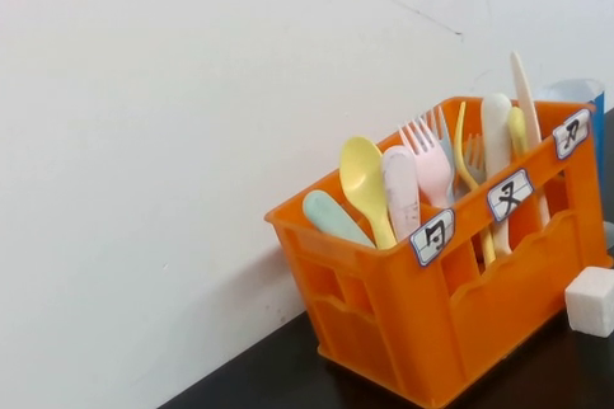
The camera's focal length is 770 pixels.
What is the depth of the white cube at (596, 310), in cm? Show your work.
Actual size ≈ 4.8 cm
Endpoints: (596, 267), (596, 335)
Size in pixels = 335 - 267 = 68 px
Distance from the camera = focal length × actual size / size in pixels = 770 × 4.8 / 68 = 54.4 cm
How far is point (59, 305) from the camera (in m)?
0.581
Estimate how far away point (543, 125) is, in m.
0.554
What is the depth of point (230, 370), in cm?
65.9
